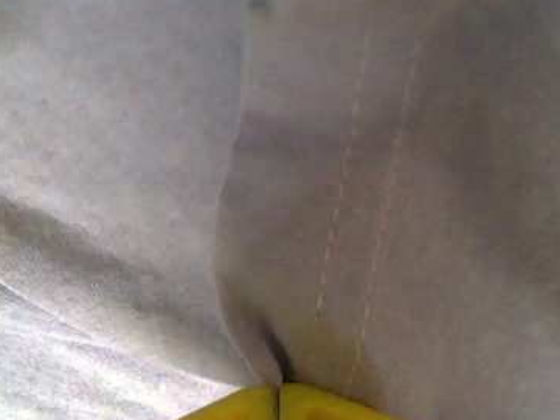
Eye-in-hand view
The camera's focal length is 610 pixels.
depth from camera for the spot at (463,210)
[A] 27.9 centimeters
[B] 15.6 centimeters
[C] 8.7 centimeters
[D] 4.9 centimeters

[C]

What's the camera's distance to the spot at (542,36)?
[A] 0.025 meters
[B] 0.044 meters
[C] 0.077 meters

[C]

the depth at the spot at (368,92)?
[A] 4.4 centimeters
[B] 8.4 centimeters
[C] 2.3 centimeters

[B]

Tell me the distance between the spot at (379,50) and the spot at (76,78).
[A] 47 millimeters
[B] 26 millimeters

[A]

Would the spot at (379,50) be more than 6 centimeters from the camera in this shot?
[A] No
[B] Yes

[B]

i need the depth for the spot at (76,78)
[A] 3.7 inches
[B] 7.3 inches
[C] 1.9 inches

[A]

